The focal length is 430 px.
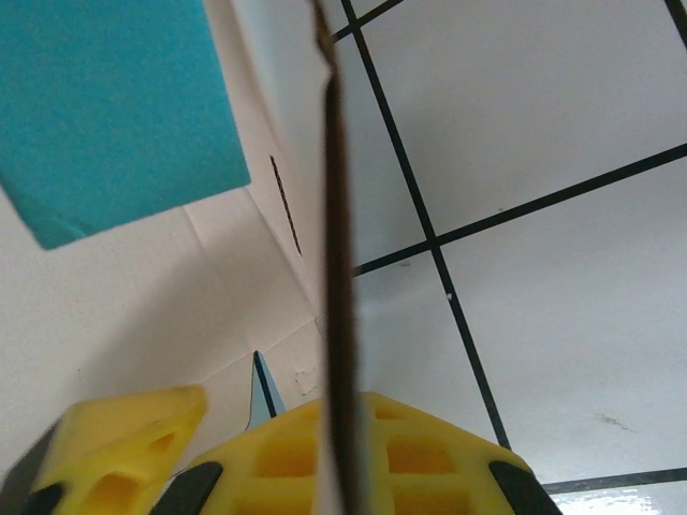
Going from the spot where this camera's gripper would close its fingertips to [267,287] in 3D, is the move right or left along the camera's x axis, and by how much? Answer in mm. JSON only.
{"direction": "left", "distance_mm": 34}

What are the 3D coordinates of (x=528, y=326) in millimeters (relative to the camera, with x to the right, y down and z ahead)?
(69, 24, 156)

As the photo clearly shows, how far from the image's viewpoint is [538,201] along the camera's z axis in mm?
154

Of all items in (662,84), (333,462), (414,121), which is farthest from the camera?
(414,121)

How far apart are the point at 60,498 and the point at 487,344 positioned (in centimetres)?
13.8

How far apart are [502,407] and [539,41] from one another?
13.6 cm

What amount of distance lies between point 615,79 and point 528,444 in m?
0.133

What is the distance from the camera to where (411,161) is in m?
0.173

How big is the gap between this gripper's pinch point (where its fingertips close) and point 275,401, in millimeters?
112

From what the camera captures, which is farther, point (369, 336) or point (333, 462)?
point (369, 336)

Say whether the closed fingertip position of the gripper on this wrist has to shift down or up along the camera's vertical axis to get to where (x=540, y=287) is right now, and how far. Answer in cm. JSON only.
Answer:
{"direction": "up", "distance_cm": 2.5}

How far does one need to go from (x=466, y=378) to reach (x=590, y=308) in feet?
0.170

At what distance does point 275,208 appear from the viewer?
0.182 m

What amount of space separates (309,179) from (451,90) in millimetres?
67

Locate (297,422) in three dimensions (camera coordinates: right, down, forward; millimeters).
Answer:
(-8, 29, 76)

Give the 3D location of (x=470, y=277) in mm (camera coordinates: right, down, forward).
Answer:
(50, 6, 165)

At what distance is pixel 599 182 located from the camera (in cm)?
14.6

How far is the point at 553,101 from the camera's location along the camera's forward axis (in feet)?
0.497

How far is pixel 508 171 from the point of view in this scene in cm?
15.8

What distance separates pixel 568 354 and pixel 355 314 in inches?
3.27

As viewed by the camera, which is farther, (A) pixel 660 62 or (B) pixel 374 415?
(A) pixel 660 62

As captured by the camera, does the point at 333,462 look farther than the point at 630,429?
No

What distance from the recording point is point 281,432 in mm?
72

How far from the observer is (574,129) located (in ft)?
0.488

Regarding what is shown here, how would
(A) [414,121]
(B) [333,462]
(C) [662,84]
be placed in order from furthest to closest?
(A) [414,121], (C) [662,84], (B) [333,462]

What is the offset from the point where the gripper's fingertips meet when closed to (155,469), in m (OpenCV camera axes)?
(-0.050, 0.019, 0.014)

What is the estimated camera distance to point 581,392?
150 millimetres
